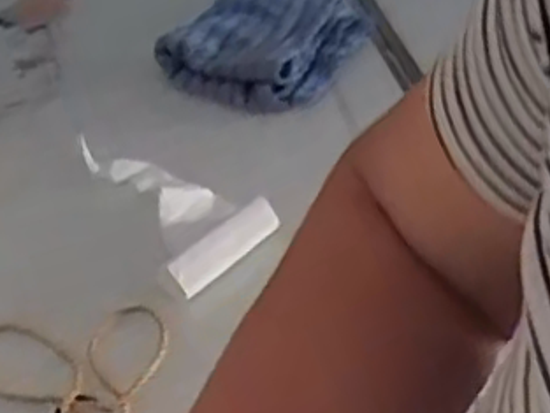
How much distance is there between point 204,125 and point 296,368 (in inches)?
25.91

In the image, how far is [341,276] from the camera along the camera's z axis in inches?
14.38

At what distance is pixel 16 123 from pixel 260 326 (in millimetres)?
752

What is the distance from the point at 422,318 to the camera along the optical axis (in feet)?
1.157

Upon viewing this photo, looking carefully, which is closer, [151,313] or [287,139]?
[151,313]

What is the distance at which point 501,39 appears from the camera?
0.303m

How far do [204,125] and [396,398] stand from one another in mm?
669

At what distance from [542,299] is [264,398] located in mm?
121

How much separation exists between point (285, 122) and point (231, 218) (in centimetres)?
19.3

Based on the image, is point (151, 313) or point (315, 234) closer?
point (315, 234)

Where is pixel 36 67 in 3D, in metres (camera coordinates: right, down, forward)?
(-0.295, -0.172, 1.231)

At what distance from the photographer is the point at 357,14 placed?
3.699 feet

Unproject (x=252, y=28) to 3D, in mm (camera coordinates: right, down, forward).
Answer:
(-26, -201, 1121)

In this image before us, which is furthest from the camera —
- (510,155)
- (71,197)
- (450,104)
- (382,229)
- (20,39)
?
(20,39)

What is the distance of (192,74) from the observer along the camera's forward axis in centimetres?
105.0

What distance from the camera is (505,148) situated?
1.010 feet

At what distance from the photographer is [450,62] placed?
0.348m

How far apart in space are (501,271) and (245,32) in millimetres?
790

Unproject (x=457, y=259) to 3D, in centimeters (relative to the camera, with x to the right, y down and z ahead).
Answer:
(6.7, 1.9, 36.2)

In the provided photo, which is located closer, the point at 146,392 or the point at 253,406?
the point at 253,406

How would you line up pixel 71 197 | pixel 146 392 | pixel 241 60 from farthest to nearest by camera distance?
1. pixel 241 60
2. pixel 71 197
3. pixel 146 392

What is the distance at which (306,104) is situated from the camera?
3.244 ft

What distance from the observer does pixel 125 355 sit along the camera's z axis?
2.360ft
